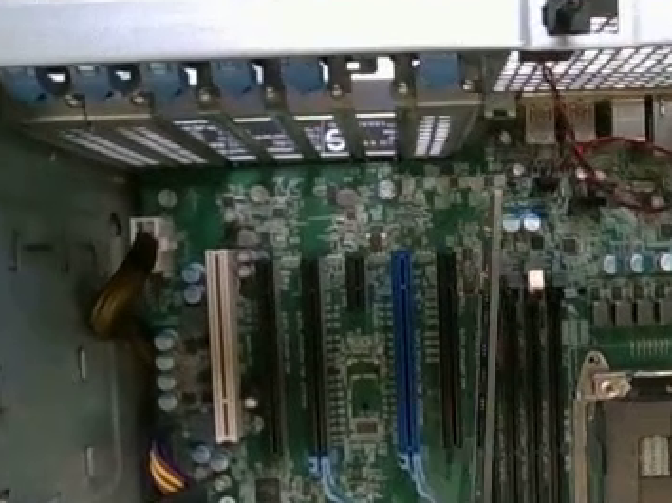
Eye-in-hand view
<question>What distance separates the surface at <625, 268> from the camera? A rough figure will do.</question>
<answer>336 mm.</answer>
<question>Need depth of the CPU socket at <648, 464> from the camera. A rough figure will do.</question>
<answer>333 mm.</answer>
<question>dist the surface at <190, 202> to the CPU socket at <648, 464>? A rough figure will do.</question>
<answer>247 mm.</answer>
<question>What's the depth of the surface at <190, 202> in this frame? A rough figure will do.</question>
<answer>356 mm.</answer>
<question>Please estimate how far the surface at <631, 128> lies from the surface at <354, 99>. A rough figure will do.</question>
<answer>140 mm.</answer>
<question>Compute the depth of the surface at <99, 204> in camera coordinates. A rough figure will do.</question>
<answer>328 mm.</answer>
